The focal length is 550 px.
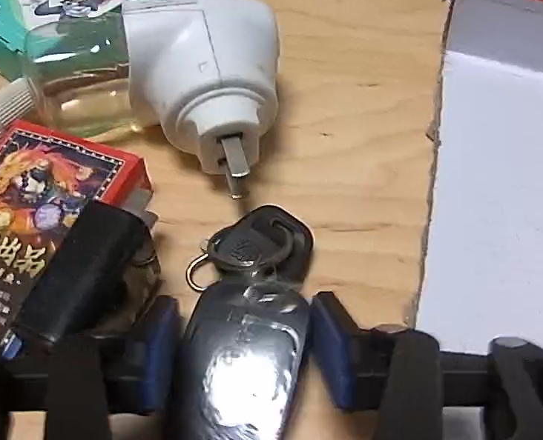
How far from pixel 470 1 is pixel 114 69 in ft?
0.51

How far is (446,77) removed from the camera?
235mm

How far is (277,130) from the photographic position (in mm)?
217

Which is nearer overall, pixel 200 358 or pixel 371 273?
pixel 200 358

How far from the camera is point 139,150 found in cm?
21.0

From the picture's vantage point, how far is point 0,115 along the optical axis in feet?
0.62

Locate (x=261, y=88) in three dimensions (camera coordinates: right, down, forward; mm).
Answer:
(-3, -43, 179)

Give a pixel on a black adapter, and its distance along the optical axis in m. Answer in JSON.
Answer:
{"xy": [83, 281], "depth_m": 0.138}

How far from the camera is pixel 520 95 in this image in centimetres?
22.8

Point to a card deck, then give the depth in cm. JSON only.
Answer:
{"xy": [16, 244], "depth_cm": 16.2}

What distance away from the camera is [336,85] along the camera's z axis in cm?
23.4

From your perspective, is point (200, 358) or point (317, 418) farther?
point (317, 418)

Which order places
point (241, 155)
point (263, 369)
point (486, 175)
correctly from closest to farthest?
point (263, 369) → point (241, 155) → point (486, 175)

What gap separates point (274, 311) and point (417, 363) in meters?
0.05

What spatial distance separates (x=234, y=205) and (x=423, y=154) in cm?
7.7

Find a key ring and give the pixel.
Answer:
(257, 244)

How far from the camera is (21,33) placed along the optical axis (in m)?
0.21

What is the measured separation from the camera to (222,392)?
0.12m

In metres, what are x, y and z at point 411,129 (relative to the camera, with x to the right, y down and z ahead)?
(0.057, -0.036, 0.218)

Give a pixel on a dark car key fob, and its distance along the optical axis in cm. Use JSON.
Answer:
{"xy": [242, 370], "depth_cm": 12.0}

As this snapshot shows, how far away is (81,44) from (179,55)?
48 millimetres
